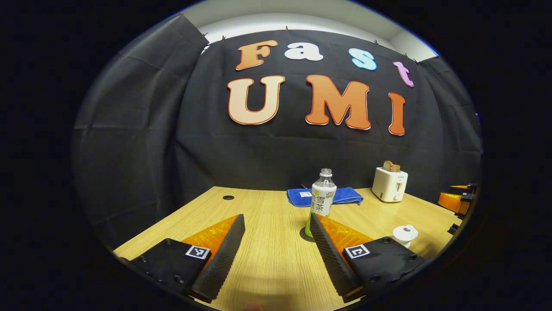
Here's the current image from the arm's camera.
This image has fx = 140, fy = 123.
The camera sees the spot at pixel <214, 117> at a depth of 676 millimeters.
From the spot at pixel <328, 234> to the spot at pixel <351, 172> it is 716 millimeters.
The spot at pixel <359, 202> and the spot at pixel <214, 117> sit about 864 millimeters from each other.
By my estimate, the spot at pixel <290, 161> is 701 millimeters from the camera.
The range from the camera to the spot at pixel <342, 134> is 673 millimeters.
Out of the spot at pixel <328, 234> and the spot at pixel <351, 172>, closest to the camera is the spot at pixel <328, 234>.
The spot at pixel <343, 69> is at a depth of 607 millimeters.
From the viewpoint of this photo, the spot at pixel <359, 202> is 492 millimeters away.
